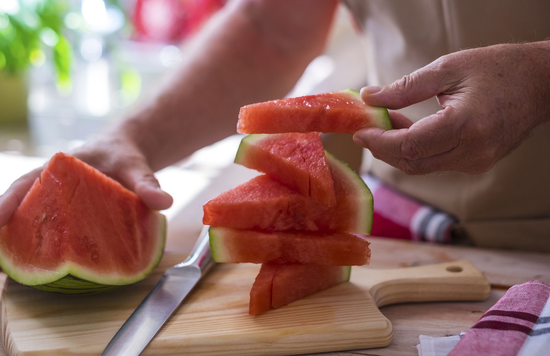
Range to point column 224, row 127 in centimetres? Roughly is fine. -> 77 centimetres.
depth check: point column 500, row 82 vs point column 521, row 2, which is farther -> Point column 521, row 2.
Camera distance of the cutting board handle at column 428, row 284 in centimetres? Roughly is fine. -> 59 centimetres.
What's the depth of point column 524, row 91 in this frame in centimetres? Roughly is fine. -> 51 centimetres.
